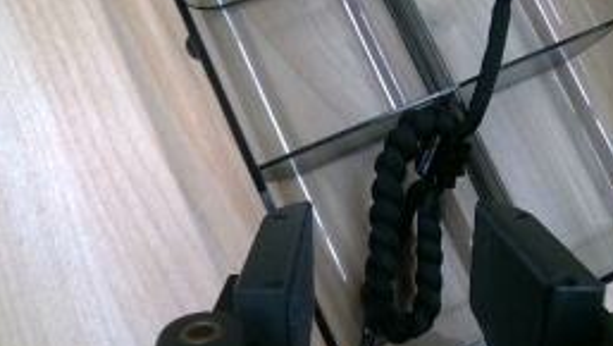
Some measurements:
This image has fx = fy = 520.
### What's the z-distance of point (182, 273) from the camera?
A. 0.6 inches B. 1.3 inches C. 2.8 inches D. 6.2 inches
D

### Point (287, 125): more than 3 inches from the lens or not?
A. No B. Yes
B

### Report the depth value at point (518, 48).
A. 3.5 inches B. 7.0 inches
B

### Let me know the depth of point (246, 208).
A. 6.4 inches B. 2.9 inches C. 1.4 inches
A

